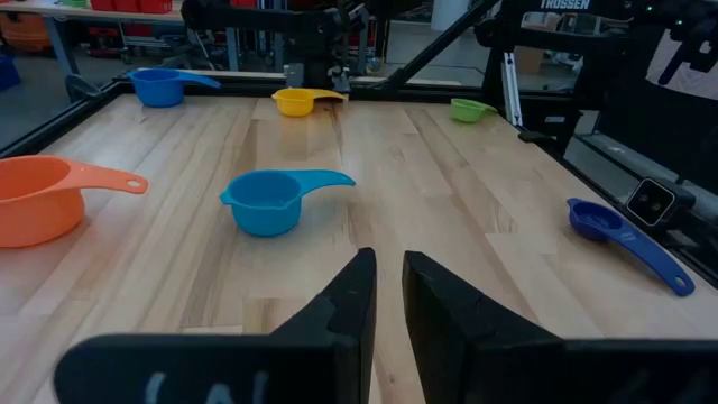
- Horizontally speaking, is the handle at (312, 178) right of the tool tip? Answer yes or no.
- No.
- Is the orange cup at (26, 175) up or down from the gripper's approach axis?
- Go down.
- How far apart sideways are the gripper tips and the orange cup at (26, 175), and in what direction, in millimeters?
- Roughly 330mm left for the orange cup at (26, 175).
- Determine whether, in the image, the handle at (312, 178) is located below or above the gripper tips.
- The handle at (312, 178) appears above the gripper tips in the image.
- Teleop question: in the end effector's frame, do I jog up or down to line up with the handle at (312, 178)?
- Shift down.
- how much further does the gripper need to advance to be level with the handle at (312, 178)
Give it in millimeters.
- Looks like 270mm.
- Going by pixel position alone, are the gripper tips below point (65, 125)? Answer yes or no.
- Yes.
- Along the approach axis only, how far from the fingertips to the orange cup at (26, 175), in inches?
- About 9.2in along the axis.
